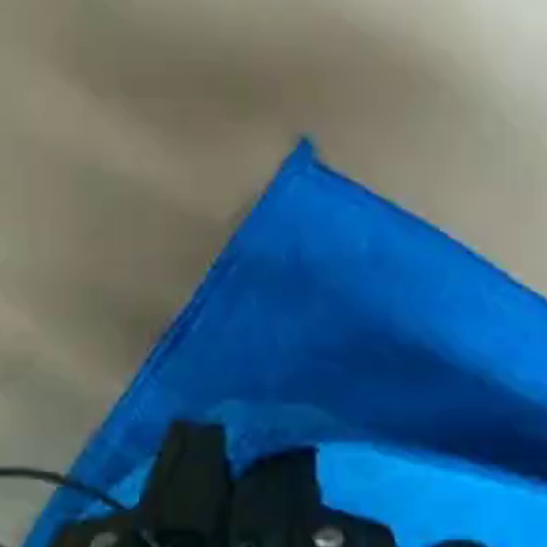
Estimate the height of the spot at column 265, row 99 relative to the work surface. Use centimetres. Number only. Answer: 0.0
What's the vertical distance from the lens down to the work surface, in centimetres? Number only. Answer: 22.2
